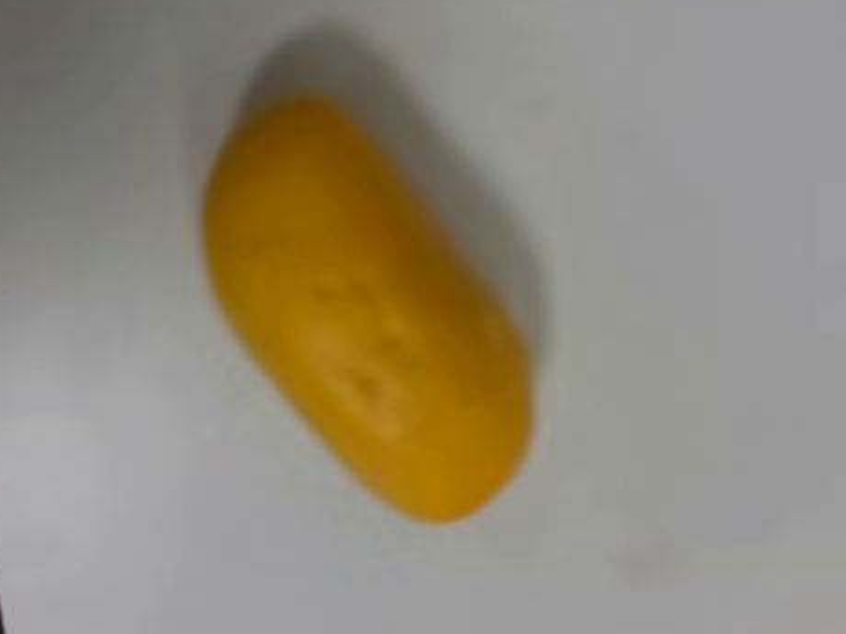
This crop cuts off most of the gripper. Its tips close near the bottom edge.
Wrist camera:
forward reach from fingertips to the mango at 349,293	13.0 cm
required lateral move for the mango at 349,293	left
